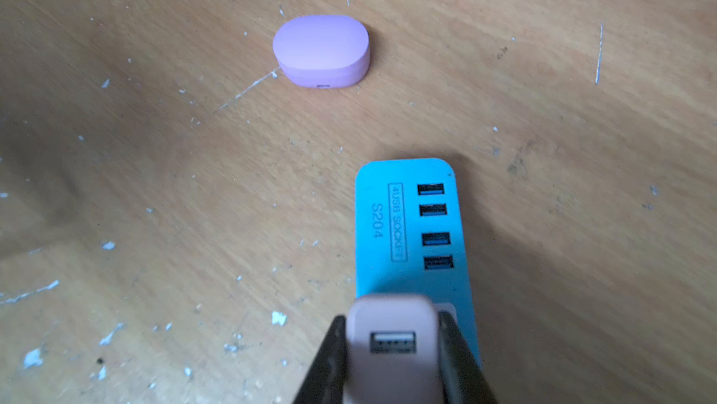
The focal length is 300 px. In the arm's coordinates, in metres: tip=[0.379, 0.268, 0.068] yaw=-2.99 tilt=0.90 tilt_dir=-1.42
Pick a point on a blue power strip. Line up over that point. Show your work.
Blue power strip: at (411, 257)
Going straight down, the gripper lands at: (385, 331)
Offset right in the image: about 0.011 m
Offset up in the image: about 0.025 m
Image right, in the arm's axes = (cos(yaw), sin(yaw)) = (cos(-2.99), sin(-2.99)) = (-0.989, -0.151)
Image up, in the arm's axes = (-sin(yaw), cos(yaw)) = (0.151, -0.989)
Move = offset right * image right + offset up * image up = 0.011 * (-0.989, -0.151) + 0.025 * (0.151, -0.989) = (-0.007, -0.026) m
New position = tip + move = (0.379, 0.268) + (-0.007, -0.026) = (0.372, 0.242) m
Distance to move = sqrt((-0.007)^2 + (-0.026)^2) = 0.027 m
Lined up to begin with (within 0.02 m)? 0.027 >= 0.02, so no
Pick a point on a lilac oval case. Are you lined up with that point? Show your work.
Lilac oval case: at (322, 49)
Going straight down, the gripper lands at: (385, 331)
Offset right in the image: about -0.040 m
Offset up in the image: about 0.139 m
Image right, in the arm's axes = (cos(yaw), sin(yaw)) = (cos(-2.99), sin(-2.99)) = (-0.989, -0.151)
Image up, in the arm's axes = (-sin(yaw), cos(yaw)) = (0.151, -0.989)
Move = offset right * image right + offset up * image up = -0.040 * (-0.989, -0.151) + 0.139 * (0.151, -0.989) = (0.061, -0.131) m
New position = tip + move = (0.379, 0.268) + (0.061, -0.131) = (0.440, 0.137) m
Distance to move = sqrt(0.061^2 + (-0.131)^2) = 0.145 m
Lined up (within 0.02 m)? 0.145 >= 0.02, so no
